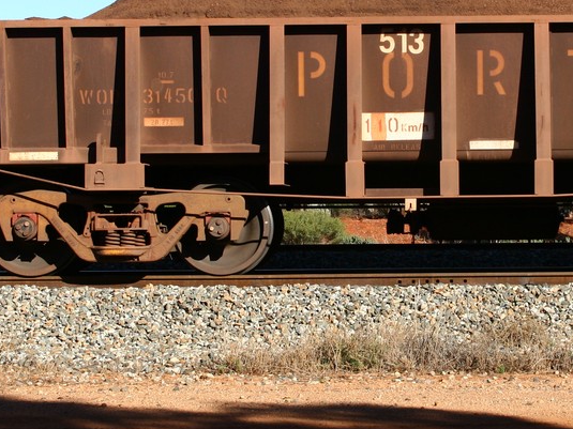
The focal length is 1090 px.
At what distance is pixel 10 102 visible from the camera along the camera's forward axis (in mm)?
12401

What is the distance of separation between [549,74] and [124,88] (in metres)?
4.63

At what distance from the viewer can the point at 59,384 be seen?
8990 mm

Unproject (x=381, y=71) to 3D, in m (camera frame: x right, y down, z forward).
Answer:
(1.03, -1.56, 11.82)

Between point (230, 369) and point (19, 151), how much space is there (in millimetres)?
4309

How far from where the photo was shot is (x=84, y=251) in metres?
12.2

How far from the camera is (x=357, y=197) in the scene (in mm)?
11905

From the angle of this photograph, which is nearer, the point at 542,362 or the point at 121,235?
the point at 542,362

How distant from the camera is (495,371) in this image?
8937 millimetres

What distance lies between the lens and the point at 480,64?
1168cm

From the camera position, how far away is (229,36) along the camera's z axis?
39.6 feet

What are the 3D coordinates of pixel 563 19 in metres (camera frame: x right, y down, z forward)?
(2.98, -2.09, 11.43)

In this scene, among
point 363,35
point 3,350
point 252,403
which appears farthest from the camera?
point 363,35

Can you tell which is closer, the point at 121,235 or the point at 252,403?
the point at 252,403

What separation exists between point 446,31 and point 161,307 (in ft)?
13.5

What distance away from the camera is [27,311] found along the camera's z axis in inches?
427

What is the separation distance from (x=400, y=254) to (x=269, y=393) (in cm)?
595

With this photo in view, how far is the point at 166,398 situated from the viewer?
8314 mm

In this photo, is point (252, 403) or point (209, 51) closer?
point (252, 403)

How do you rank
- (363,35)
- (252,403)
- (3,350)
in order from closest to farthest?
(252,403), (3,350), (363,35)

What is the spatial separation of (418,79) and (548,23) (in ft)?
5.06

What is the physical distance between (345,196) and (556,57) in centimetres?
277

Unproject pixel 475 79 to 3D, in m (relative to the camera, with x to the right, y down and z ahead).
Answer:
(2.05, -1.47, 11.71)
